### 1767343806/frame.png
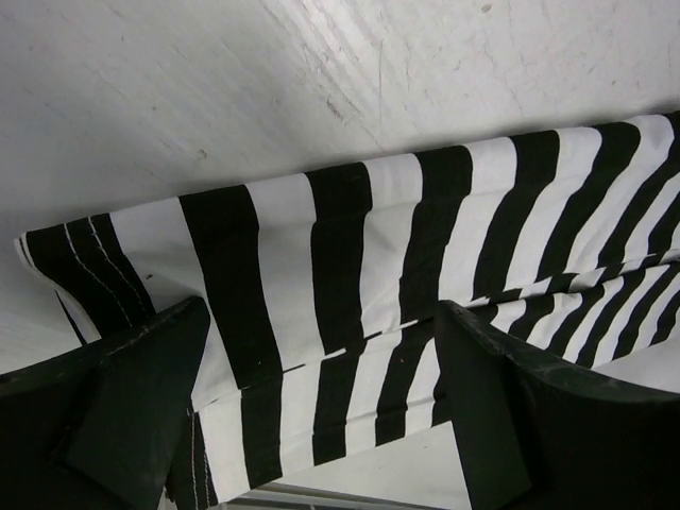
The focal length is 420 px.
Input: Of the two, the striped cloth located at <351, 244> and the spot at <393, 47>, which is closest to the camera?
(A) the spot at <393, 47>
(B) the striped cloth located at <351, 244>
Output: (A) the spot at <393, 47>
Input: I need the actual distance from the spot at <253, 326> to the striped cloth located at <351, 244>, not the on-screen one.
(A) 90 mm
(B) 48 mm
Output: (B) 48 mm
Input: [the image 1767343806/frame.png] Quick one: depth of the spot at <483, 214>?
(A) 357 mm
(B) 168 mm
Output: (B) 168 mm
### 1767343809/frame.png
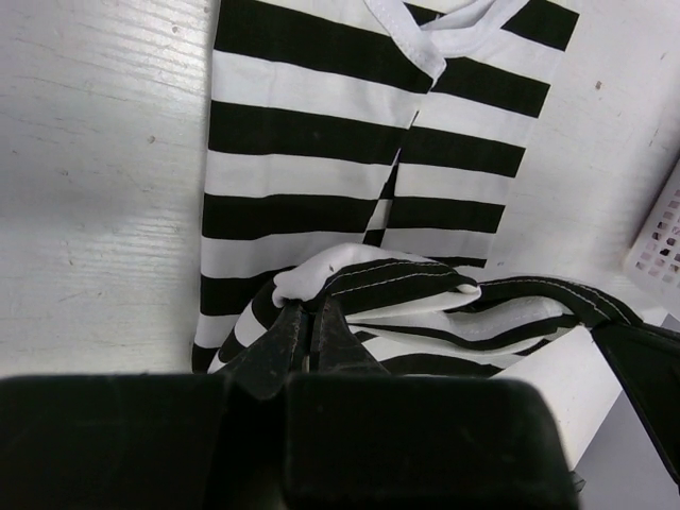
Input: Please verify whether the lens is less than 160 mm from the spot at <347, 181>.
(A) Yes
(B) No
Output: (B) No
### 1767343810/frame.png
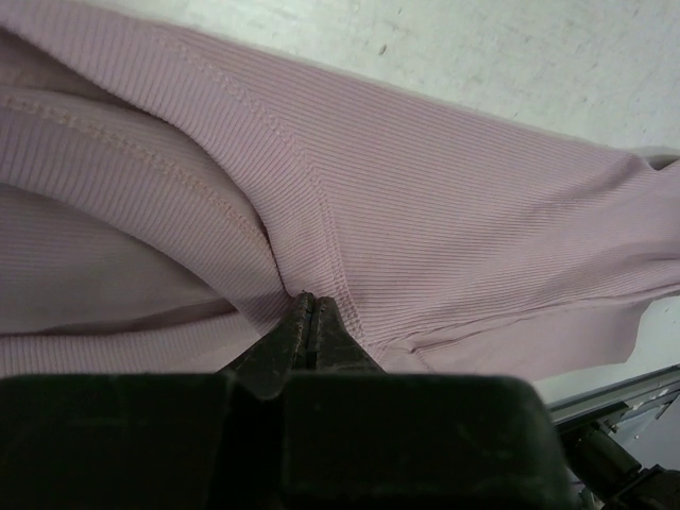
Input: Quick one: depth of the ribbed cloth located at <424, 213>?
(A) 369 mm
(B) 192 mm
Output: (B) 192 mm
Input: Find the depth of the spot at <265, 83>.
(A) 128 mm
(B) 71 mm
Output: (A) 128 mm
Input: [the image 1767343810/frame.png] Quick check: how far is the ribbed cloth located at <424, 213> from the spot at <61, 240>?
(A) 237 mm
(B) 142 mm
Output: (B) 142 mm
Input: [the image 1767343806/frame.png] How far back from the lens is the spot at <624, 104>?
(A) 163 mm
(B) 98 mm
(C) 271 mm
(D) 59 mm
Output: (A) 163 mm
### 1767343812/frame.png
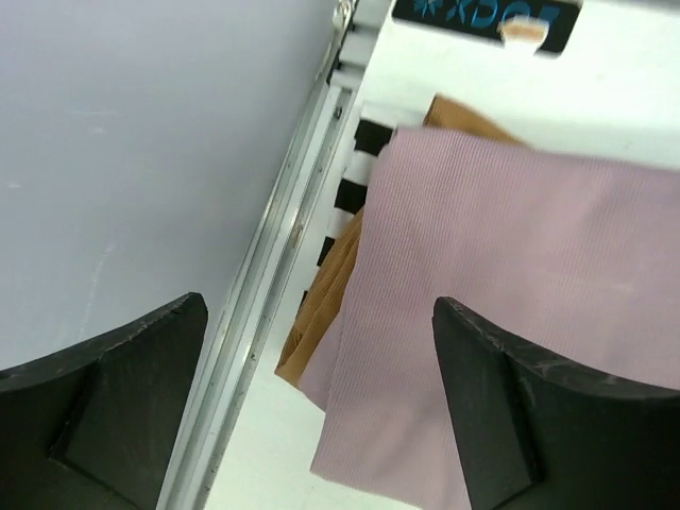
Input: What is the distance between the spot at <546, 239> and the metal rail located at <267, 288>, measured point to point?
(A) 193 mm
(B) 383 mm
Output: (A) 193 mm
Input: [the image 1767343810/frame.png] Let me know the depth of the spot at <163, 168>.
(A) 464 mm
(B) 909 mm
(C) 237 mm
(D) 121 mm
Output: (D) 121 mm
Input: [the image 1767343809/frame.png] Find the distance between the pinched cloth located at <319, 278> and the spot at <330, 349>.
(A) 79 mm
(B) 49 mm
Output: (B) 49 mm
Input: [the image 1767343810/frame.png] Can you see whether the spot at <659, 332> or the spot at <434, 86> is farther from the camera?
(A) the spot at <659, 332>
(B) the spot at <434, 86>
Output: (A) the spot at <659, 332>
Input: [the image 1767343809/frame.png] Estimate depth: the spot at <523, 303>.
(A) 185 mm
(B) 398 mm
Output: (A) 185 mm
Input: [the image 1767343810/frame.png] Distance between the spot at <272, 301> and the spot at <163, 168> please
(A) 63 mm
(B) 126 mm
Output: (A) 63 mm
